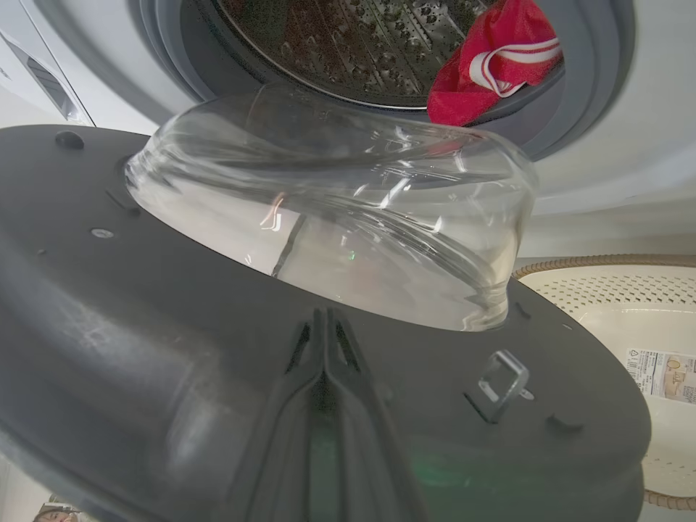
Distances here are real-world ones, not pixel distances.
What distance separates pixel (680,54) from pixel (560,206)? No need to be exact. Reply in plain English.
The 3D distance between pixel (680,54) and pixel (560,206) comes to 24 centimetres.
Of pixel (612,122) and pixel (560,206), which is a longer way from the camera? Reply in plain English.
When pixel (612,122) and pixel (560,206) are compared by camera distance, the farther is pixel (560,206).
Estimate, in the real 3D scene, the distance from pixel (594,163) to pixel (670,366). No need to be exact. Reply in plain English.
The estimated distance from pixel (670,366) to pixel (594,163) is 30 centimetres.
distance camera pixel (670,366)
No need to be exact. Reply in plain English.
In camera coordinates, pixel (670,366) has a depth of 45 centimetres.
i need the depth for pixel (680,54)
No need to be exact. Reply in plain English.
The depth of pixel (680,54) is 17 centimetres.
